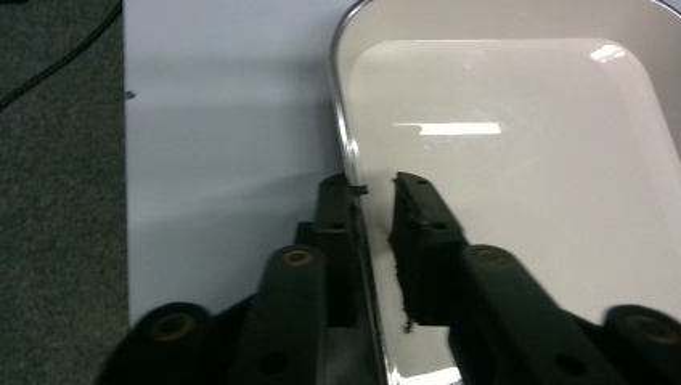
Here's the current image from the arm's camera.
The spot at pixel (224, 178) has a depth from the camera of 11 centimetres.
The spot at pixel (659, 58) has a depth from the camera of 14 centimetres.
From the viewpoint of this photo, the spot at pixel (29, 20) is 69 centimetres away.
